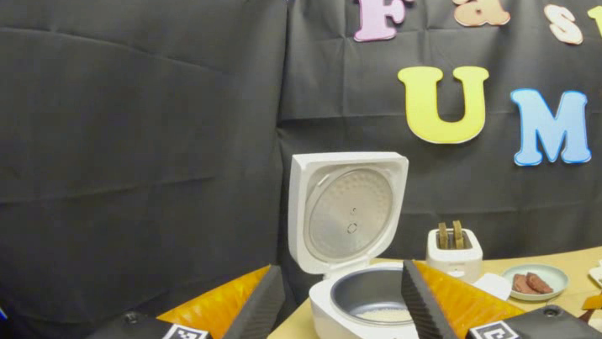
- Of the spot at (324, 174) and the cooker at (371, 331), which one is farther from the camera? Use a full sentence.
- Measured from the camera, the farther of the cooker at (371, 331) and the spot at (324, 174) is the spot at (324, 174).
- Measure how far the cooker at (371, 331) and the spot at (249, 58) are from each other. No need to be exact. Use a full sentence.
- The real-world distance between the cooker at (371, 331) and the spot at (249, 58) is approximately 112 centimeters.
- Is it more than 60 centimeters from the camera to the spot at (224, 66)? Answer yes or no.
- Yes.
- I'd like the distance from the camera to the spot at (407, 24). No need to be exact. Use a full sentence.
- The spot at (407, 24) lies at roughly 93 centimeters from the camera.
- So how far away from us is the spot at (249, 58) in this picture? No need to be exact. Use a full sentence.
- Measured from the camera, the spot at (249, 58) is 103 centimeters away.
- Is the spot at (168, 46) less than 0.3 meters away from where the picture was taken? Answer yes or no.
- No.
